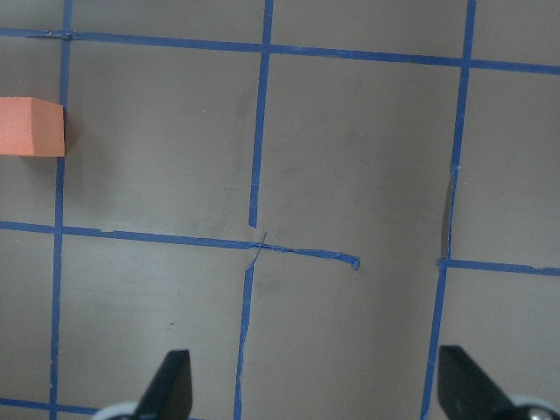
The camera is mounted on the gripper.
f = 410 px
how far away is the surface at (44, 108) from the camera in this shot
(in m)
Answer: ~0.458 meters
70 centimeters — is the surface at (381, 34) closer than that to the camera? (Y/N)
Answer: Y
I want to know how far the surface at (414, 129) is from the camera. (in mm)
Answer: ~480 millimeters
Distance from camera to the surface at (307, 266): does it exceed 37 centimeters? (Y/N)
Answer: Y
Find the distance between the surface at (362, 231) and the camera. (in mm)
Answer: ~494 millimeters
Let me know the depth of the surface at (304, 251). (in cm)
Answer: ~49.9 centimeters
